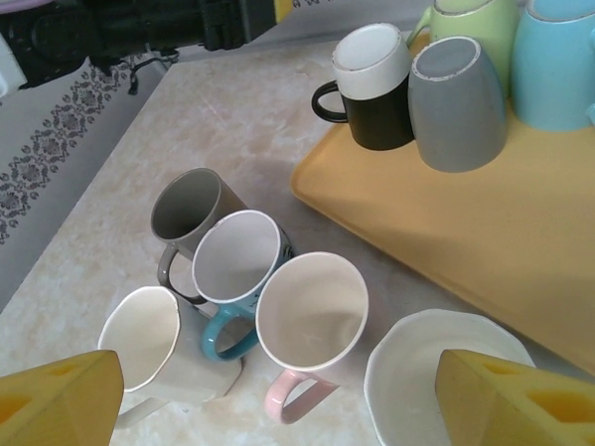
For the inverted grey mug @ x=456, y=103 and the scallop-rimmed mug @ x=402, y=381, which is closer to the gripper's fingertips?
the scallop-rimmed mug
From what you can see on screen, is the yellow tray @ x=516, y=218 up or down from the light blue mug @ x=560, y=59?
down
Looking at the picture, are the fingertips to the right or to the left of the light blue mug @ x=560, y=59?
left
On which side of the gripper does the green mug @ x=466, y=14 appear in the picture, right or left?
right
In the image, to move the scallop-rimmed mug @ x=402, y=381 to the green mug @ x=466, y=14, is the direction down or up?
up
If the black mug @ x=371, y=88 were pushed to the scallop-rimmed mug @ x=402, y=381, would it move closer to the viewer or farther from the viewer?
closer
